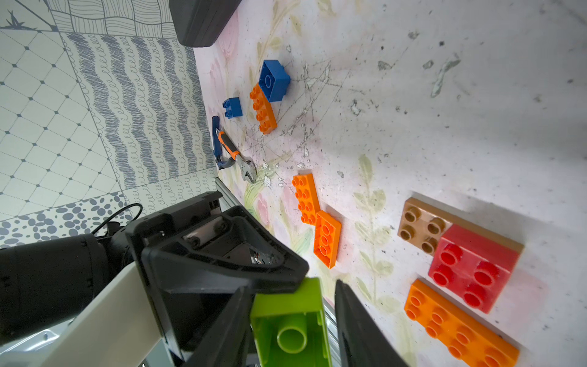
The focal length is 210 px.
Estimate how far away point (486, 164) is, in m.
0.119
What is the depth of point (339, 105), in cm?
19.6
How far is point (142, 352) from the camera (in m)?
0.125
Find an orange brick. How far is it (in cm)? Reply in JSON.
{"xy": [474, 344], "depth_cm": 14.2}
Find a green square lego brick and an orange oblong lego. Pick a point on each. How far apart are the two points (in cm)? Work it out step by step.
Green square lego brick: pixel (286, 316), depth ≈ 9.0 cm
Orange oblong lego: pixel (261, 106), depth ≈ 29.7 cm
Difference across the image ≈ 16.0 cm
Depth difference = 29.7 − 9.0 = 20.7 cm
Total distance = √(difference across the image² + depth difference²) = √(16.0² + 20.7²) = 26.2 cm
